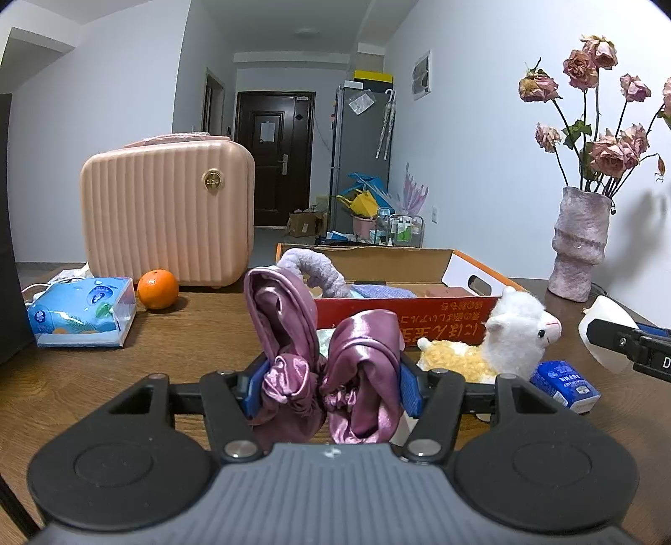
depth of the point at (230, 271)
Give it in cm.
Depth: 46.1 centimeters.
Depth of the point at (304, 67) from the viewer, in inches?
Depth: 148.8 inches.
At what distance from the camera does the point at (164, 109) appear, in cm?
The point at (164, 109) sits about 205.0 centimeters away.
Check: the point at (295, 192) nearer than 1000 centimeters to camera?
yes
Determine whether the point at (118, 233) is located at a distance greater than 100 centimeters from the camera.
no
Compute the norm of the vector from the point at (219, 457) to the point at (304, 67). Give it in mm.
It comes to 4880 millimeters.
